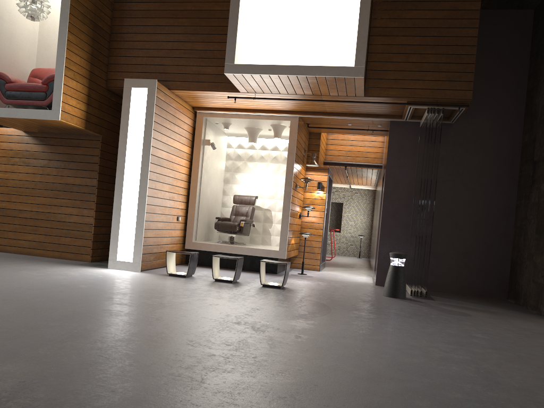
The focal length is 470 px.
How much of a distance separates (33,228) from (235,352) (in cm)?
652

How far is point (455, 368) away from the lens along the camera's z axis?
3505mm

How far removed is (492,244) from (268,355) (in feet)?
20.6

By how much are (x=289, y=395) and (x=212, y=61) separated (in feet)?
21.2

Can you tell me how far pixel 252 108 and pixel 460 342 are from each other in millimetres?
5838

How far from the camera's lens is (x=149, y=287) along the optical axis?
6.02 metres

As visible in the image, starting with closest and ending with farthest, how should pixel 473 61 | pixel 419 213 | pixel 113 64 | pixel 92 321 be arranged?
pixel 92 321 < pixel 473 61 < pixel 419 213 < pixel 113 64

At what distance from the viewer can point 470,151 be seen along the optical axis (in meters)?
8.36

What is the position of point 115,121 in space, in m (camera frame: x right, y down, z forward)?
(-2.87, -1.93, 8.59)

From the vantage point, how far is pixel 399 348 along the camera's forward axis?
3959 millimetres

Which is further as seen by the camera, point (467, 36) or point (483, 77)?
point (483, 77)

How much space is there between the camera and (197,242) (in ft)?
30.1

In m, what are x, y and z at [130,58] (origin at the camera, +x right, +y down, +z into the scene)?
(-2.44, -2.91, 8.12)

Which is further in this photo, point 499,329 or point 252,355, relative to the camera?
point 499,329

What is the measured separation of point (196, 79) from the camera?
7.88 m

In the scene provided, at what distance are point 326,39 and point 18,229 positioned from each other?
6482 millimetres

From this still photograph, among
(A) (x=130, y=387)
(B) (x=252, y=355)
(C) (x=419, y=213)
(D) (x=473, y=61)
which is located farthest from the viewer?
(C) (x=419, y=213)

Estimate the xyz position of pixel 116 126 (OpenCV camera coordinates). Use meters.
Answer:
(-2.86, -1.86, 8.66)

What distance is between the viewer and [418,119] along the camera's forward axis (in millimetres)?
8246

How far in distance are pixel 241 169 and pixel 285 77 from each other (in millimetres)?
4159

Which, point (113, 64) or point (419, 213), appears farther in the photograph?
point (113, 64)

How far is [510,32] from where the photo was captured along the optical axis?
8.26 meters

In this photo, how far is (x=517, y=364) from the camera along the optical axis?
149 inches
